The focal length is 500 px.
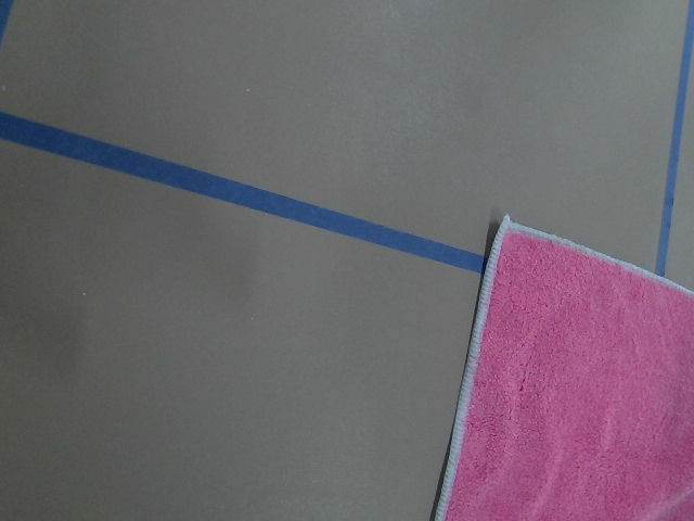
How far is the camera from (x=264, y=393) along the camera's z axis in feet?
0.773

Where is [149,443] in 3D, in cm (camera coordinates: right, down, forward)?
(-8.4, 7.7, 21.5)

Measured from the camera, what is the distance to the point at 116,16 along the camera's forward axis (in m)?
0.210

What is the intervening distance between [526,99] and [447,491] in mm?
231

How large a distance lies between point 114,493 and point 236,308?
0.298 feet

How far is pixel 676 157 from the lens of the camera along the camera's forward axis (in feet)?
1.186

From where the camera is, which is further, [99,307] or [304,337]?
[304,337]

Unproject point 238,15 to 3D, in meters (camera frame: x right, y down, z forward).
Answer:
(-0.050, -0.114, 0.231)

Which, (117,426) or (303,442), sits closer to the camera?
(117,426)

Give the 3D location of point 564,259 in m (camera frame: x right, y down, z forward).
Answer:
(0.135, -0.002, 0.312)

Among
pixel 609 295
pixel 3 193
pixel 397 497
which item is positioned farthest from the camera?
pixel 609 295

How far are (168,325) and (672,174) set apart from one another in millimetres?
354

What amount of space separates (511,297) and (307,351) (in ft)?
0.417

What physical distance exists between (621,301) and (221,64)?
0.937 ft

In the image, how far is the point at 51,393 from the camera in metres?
0.200

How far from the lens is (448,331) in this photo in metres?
0.279

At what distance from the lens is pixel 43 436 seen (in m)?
0.199

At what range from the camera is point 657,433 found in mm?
346

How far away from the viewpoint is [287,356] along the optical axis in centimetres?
24.1

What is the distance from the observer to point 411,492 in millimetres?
268

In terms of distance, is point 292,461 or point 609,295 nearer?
point 292,461

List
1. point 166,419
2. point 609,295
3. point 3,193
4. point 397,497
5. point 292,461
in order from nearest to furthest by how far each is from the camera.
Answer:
point 3,193 < point 166,419 < point 292,461 < point 397,497 < point 609,295

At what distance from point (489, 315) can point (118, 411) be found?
0.196 metres
